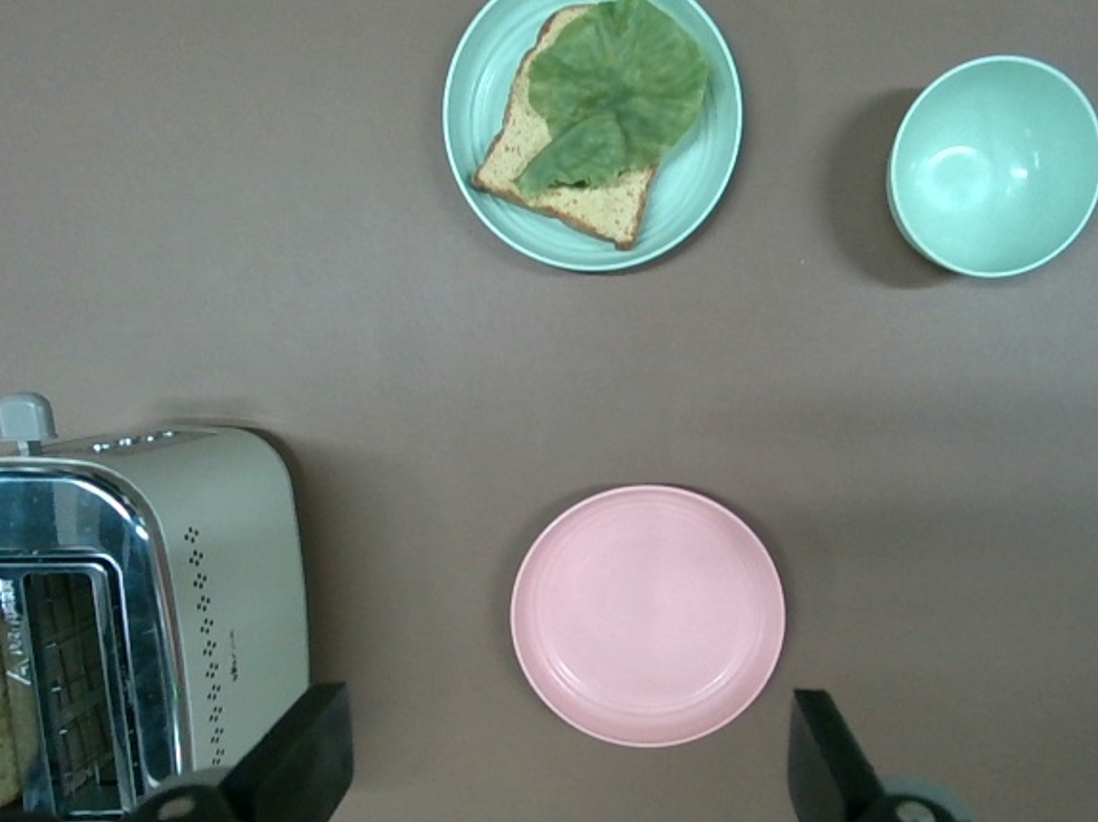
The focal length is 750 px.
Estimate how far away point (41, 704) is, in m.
0.402
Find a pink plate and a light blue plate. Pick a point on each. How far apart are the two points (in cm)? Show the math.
Pink plate: pixel (648, 594), depth ≈ 55.8 cm
Light blue plate: pixel (696, 171), depth ≈ 50.5 cm
Difference in the image plane ≈ 30.0 cm
Depth difference = 55.8 - 50.5 = 5.3 cm
Straight-line distance = √(difference in the image plane² + depth difference²) = √(30.0² + 5.3²) = 30.5 cm
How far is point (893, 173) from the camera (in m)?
0.470
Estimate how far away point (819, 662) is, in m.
0.568
